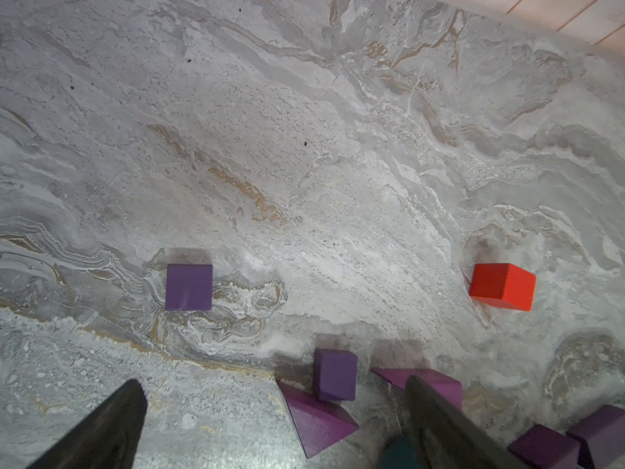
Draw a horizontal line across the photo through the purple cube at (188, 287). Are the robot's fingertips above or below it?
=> Below.
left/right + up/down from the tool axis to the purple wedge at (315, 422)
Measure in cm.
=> 3 centimeters to the right and 9 centimeters down.
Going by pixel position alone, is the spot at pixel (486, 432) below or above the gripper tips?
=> Below.
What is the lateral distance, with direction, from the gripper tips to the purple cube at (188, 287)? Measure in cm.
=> 6 centimeters to the left.
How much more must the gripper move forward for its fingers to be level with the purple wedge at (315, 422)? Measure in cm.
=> 4 centimeters.
